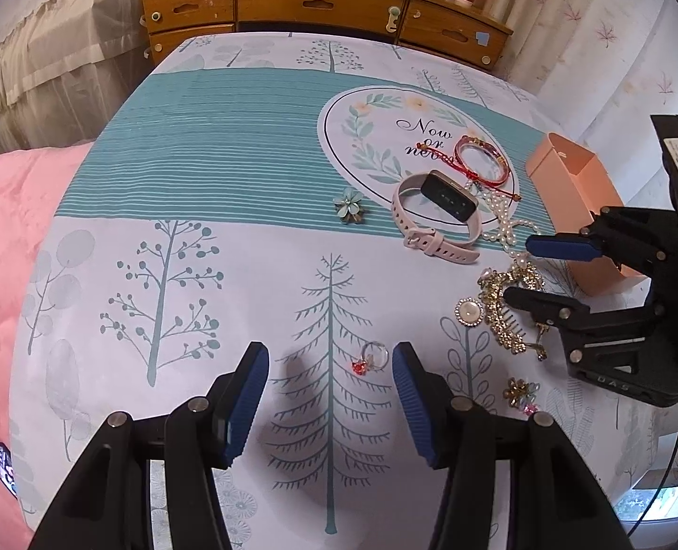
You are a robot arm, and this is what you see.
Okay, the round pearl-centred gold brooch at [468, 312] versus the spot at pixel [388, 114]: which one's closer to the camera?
the round pearl-centred gold brooch at [468, 312]
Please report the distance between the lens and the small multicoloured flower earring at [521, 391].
around 15.6 cm
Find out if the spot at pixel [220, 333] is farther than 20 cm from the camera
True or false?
false
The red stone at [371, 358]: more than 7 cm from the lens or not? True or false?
true
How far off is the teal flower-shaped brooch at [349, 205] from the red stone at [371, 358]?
around 9.6 cm
